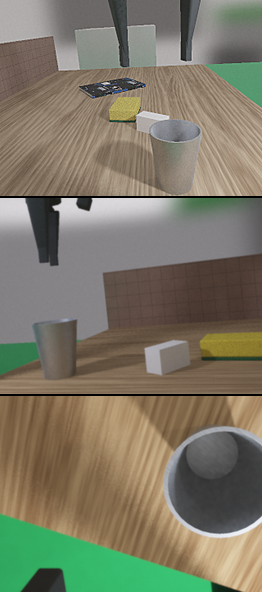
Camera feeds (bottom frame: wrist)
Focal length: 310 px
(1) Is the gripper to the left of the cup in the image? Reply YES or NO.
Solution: YES
